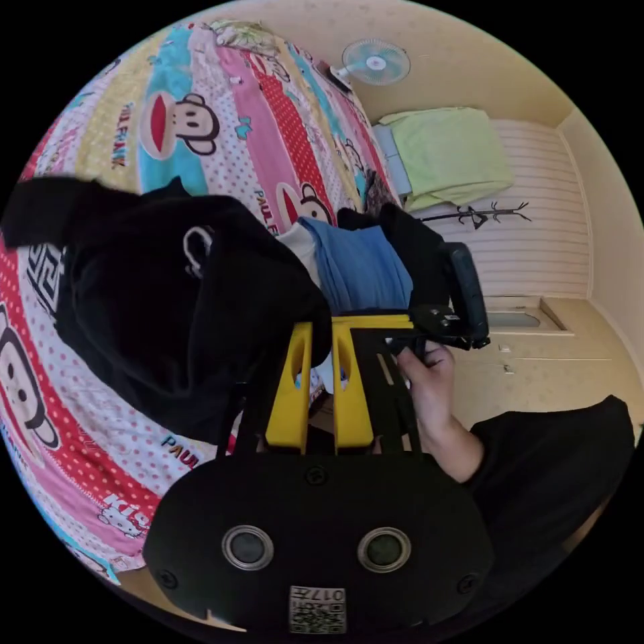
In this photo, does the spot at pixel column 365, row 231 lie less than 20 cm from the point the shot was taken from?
no

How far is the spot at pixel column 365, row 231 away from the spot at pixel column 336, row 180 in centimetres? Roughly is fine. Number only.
19

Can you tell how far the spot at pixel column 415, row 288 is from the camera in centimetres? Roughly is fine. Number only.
38

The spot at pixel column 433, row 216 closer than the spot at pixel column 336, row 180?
no

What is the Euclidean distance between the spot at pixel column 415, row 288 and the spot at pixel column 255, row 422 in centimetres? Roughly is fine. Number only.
41

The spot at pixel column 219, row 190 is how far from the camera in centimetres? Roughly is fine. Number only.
20

